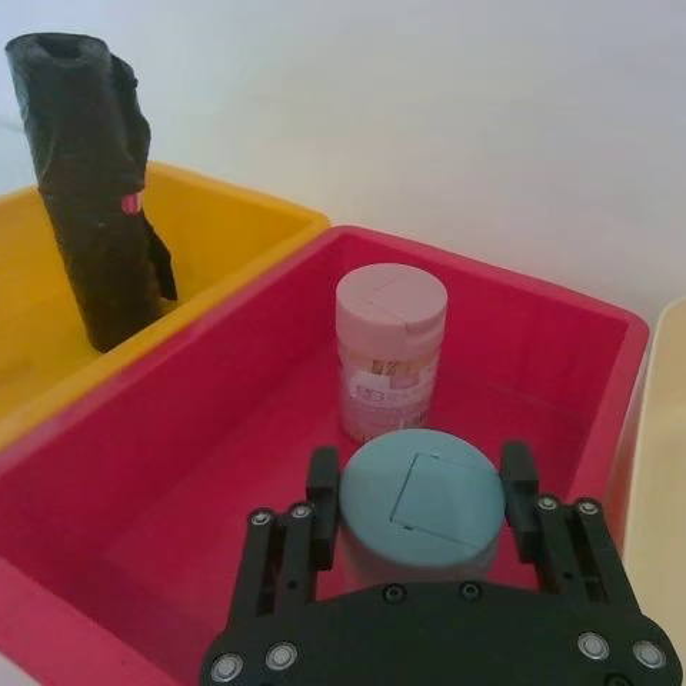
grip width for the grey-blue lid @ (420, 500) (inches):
1.9
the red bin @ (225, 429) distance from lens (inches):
10.9
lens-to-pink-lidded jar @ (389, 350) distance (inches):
9.4
